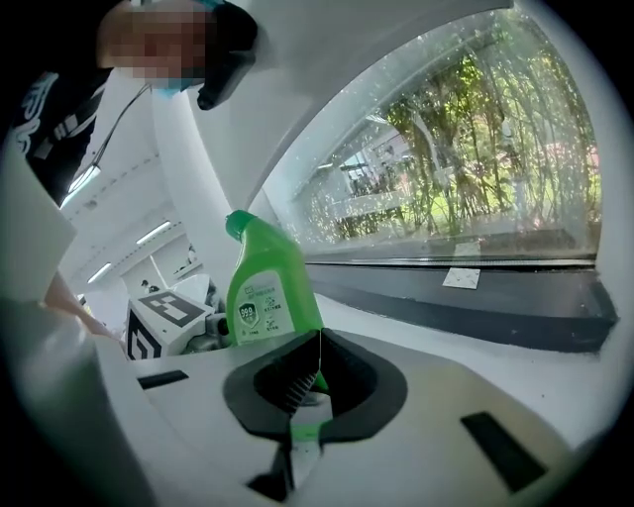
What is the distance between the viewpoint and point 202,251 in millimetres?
531

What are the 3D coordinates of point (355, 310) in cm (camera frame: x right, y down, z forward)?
(7.3, 11.0, 27.1)

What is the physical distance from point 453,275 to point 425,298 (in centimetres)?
5.0

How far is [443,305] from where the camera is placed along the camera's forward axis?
12.9cm

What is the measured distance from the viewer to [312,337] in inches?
3.61

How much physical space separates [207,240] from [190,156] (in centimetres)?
38.7

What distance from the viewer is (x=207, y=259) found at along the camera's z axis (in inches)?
21.37

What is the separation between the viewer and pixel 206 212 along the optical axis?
52.6 centimetres

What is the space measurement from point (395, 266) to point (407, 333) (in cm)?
11.6

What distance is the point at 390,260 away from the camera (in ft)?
0.881

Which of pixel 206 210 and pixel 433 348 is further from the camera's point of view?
pixel 206 210

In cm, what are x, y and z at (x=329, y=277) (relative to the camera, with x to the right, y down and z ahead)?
(2.9, 6.0, 35.6)

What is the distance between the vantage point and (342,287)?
291 millimetres

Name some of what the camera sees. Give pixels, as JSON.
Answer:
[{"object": "dark-framed window", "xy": [475, 297]}, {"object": "bottle", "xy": [269, 293]}]

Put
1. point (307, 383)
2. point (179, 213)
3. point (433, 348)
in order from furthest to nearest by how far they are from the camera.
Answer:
1. point (179, 213)
2. point (433, 348)
3. point (307, 383)

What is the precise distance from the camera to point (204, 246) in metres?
0.533

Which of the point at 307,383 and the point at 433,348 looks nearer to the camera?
the point at 307,383

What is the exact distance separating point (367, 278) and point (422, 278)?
99 millimetres
